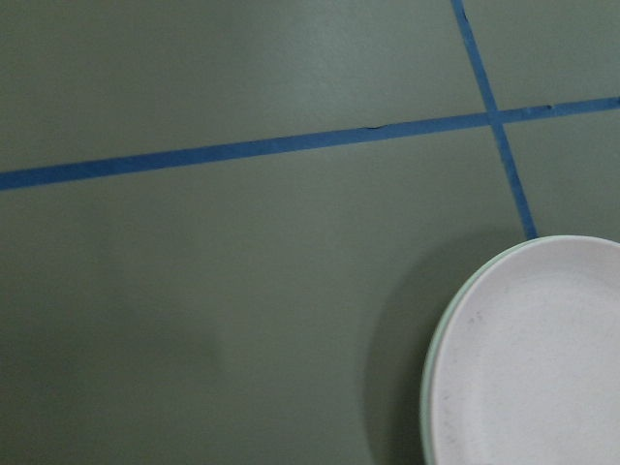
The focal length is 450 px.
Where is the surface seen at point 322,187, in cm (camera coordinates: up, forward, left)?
(3.1, 28.8, -0.7)

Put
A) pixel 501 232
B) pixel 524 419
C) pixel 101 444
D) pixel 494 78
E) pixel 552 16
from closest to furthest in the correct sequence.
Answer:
pixel 101 444 < pixel 524 419 < pixel 501 232 < pixel 494 78 < pixel 552 16

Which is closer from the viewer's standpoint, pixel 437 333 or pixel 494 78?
pixel 437 333

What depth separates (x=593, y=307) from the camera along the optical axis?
30.4 centimetres

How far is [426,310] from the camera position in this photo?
28.9cm

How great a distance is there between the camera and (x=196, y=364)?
9.89 inches

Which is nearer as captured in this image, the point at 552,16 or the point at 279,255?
the point at 279,255

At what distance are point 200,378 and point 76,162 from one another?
14.1cm

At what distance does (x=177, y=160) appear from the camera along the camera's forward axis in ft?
0.88

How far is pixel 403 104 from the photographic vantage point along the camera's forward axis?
0.31 m

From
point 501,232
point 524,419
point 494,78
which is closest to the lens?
point 524,419

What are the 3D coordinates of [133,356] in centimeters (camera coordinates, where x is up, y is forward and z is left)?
(-6.6, 24.4, 9.6)

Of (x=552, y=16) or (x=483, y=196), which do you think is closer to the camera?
(x=483, y=196)

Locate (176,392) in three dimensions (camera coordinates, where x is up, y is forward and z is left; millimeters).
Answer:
(-86, 246, 73)

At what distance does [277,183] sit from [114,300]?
0.379 ft

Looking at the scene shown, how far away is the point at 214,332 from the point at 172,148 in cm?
11.2

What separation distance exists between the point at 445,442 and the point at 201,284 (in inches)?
6.67

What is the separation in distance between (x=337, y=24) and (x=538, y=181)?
7.20 inches

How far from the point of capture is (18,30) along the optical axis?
0.26 m

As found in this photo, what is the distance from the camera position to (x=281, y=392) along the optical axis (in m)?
0.26

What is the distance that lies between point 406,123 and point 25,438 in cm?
28.9

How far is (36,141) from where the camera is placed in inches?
9.94

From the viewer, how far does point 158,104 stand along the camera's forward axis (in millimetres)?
273
